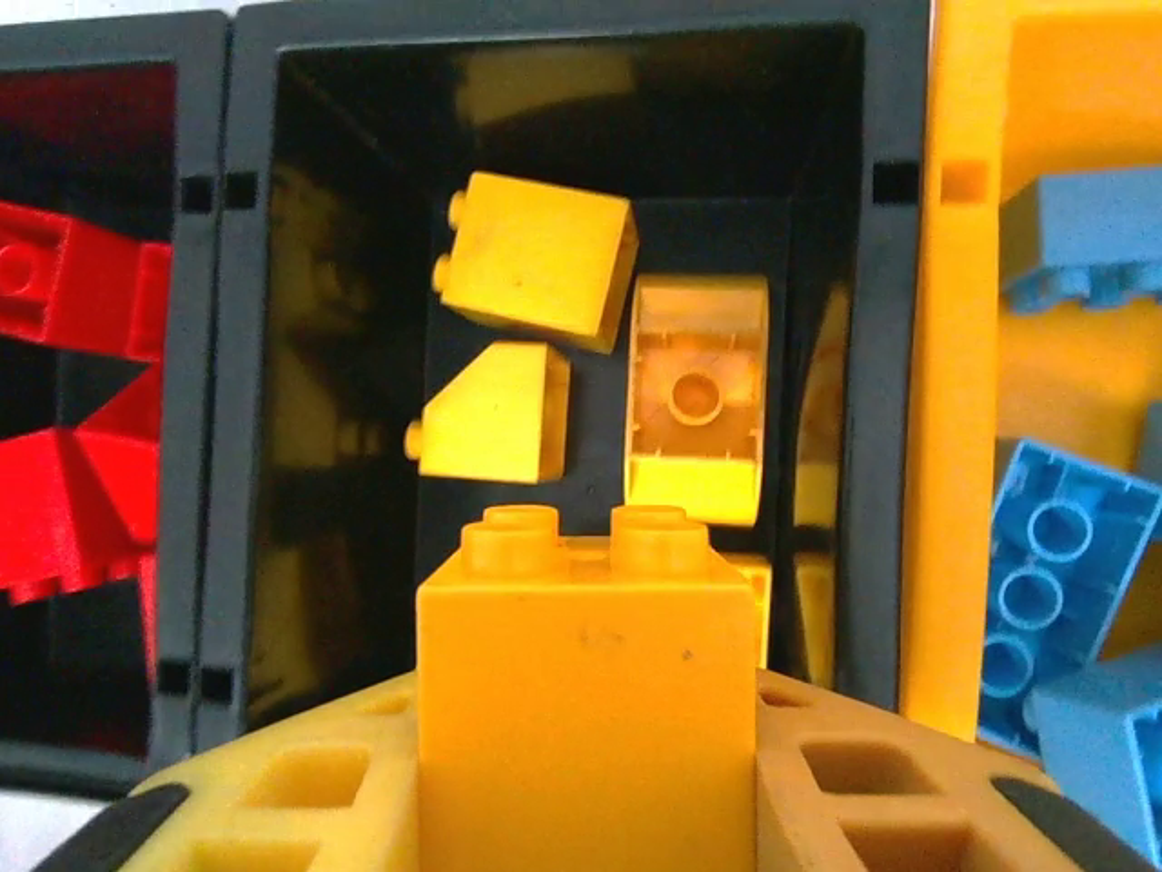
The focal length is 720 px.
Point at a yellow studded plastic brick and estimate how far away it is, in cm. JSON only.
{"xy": [541, 255], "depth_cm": 16.3}
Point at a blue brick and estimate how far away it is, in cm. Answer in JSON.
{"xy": [1075, 522], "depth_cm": 15.3}
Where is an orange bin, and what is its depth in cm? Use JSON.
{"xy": [1046, 86], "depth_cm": 12.4}
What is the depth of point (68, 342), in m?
0.179
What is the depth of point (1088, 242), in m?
0.145
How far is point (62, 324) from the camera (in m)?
0.176
